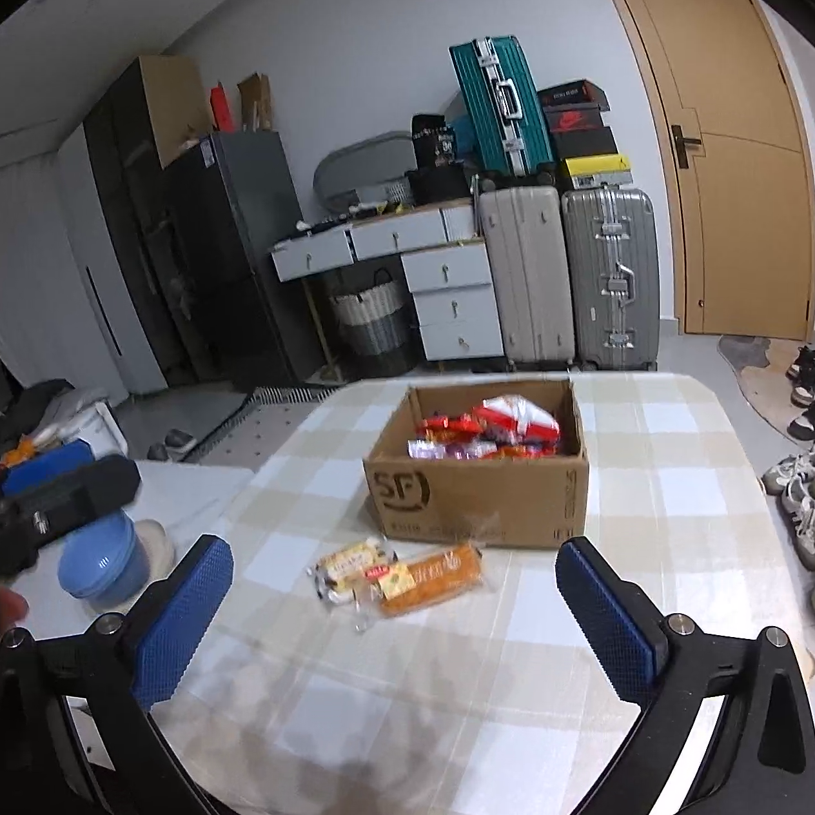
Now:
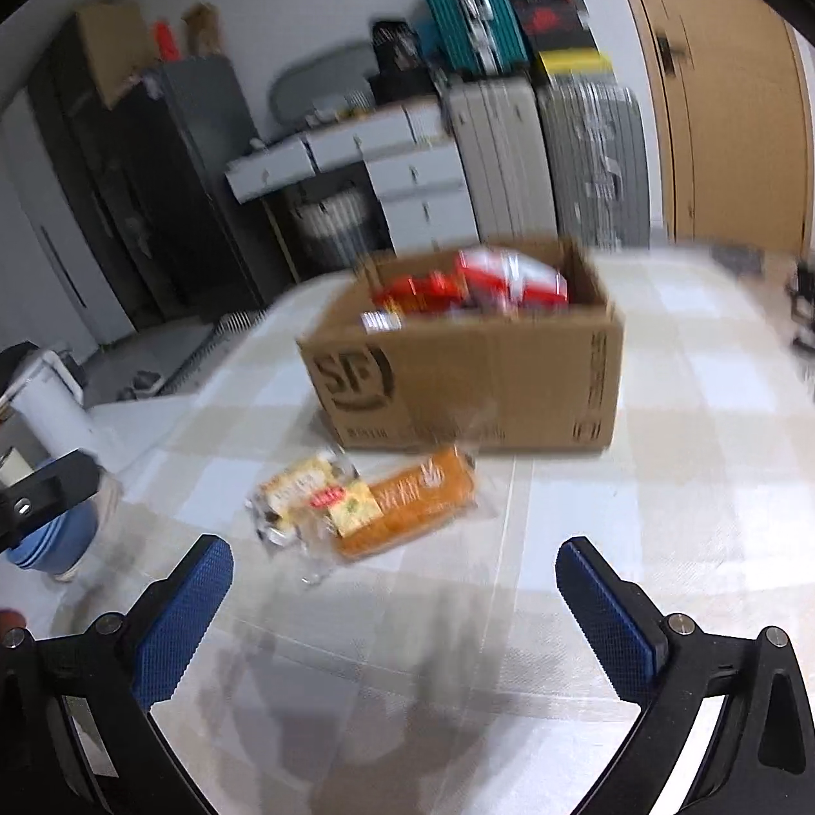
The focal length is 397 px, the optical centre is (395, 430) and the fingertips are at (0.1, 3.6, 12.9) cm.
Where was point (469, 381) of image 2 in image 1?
[482, 498]
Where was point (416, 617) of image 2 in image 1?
[434, 656]
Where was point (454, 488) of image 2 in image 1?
[467, 571]
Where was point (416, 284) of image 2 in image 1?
[449, 421]
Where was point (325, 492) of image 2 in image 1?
[376, 568]
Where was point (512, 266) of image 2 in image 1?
[521, 409]
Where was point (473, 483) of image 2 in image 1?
[480, 568]
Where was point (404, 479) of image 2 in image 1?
[432, 562]
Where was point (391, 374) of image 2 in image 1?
[428, 489]
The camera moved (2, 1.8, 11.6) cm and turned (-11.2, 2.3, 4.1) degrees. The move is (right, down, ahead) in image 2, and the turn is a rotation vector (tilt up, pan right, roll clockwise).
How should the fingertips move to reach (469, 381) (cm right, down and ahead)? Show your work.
Same point in image 1: (482, 498)
Lens distortion: too large to triangulate
Estimated depth: about 24.7 cm
Right of the camera = (x - centre x) * depth / focal length = (469 - 395) * 24.7 / 397 = 4.6 cm
Down from the camera = (y - centre y) * depth / focal length = (381 - 430) * 24.7 / 397 = -3.0 cm
From the fingertips = (right, down, depth) - fingertips = (4.6, -3.0, 24.7) - (0.1, 3.6, 12.9) = (4.5, -6.6, 11.8) cm
Would closing now pinch that exact spot? no
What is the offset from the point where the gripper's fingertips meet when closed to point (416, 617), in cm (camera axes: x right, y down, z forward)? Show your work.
Same point in image 1: (434, 656)
Lens distortion: too large to triangulate
Estimated depth: about 22.2 cm
Right of the camera: about 1.3 cm
Down from the camera: about 11.4 cm
From the fingertips = (right, down, depth) - fingertips = (1.3, 11.4, 22.2) - (0.1, 3.6, 12.9) = (1.2, 7.8, 9.3) cm
Would closing now pinch that exact spot? no
